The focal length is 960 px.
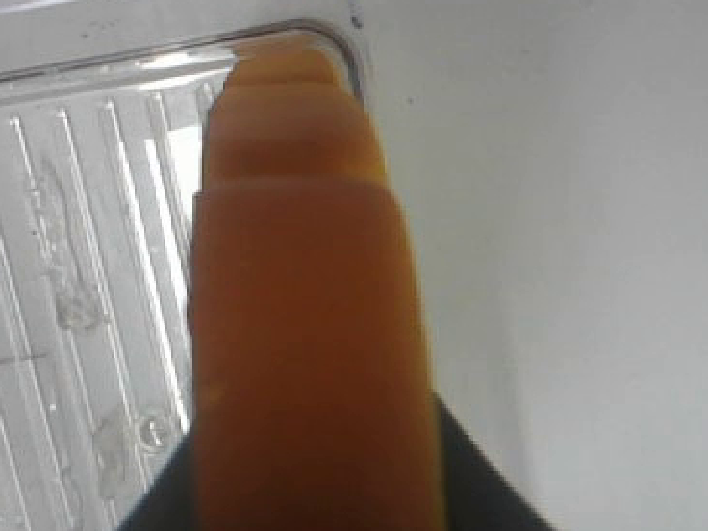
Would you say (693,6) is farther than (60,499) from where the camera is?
No

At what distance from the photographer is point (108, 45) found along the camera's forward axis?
20.5 cm

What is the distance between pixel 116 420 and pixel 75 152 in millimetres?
65

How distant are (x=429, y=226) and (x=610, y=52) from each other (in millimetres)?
51

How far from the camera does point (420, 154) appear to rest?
0.677ft

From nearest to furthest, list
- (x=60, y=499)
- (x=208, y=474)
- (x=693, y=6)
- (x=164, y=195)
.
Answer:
(x=208, y=474) < (x=693, y=6) < (x=164, y=195) < (x=60, y=499)

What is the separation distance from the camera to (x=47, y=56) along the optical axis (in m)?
0.21

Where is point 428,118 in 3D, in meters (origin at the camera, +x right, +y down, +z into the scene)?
(0.016, -0.031, 0.204)

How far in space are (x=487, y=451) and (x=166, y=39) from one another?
11.6 centimetres

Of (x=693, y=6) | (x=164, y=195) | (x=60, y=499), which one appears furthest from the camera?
(x=60, y=499)

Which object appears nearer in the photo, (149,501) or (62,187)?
(149,501)

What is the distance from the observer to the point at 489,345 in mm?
216

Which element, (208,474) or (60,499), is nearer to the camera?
(208,474)

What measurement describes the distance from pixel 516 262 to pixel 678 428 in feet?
0.17

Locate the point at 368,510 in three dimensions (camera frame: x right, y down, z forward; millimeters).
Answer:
(1, 18, 72)

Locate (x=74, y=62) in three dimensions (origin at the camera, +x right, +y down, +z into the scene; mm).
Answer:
(-61, -45, 207)

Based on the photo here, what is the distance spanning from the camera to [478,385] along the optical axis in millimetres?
219

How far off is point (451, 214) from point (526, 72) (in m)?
0.03

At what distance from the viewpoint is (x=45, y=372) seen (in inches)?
8.98

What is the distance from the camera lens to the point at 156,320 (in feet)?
0.73

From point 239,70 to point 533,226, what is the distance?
7.1 centimetres

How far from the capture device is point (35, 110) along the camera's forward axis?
0.21 m

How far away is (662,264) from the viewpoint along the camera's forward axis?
20.8cm
